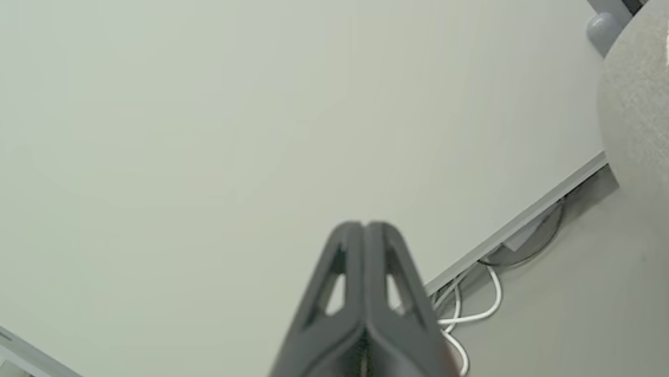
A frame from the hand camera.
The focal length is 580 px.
camera depth of point <511, 38>:
0.718 m
point <309, 184> → point <242, 261> length:
0.168 m
point <540, 104> distance from viewpoint:
0.757 m
point <242, 261> range from camera:
0.884 m
point <4, 91> / point <540, 104> distance:
0.696 m
distance between point <511, 38> and point <63, 206>:
0.655 m
